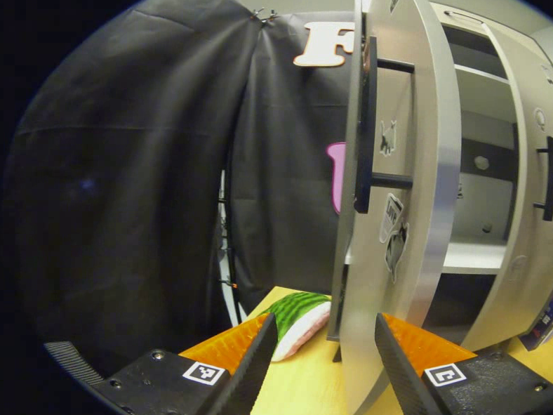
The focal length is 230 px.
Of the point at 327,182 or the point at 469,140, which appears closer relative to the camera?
the point at 469,140

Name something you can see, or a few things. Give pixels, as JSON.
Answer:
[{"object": "wooden tabletop", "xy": [301, 413]}]

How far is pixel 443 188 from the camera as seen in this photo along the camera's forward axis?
0.096 meters

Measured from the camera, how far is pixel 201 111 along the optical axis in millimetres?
616

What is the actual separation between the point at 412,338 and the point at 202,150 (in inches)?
27.92

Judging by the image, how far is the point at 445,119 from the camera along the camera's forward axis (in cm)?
9.1

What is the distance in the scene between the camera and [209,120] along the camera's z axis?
0.652 metres

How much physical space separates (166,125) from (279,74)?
47.9cm

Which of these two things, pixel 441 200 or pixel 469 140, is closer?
pixel 441 200

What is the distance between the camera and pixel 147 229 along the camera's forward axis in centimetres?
52.7

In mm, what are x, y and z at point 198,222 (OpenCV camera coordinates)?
(-252, 52, 691)

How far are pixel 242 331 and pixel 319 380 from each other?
15.99 inches

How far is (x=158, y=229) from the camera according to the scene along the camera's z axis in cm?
56.0

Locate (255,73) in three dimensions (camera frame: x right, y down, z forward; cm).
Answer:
(-11.7, -59.0, 73.2)

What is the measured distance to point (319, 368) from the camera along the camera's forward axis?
369 mm

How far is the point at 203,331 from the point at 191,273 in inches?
10.94

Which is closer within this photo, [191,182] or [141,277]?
[141,277]

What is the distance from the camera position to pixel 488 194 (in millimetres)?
431
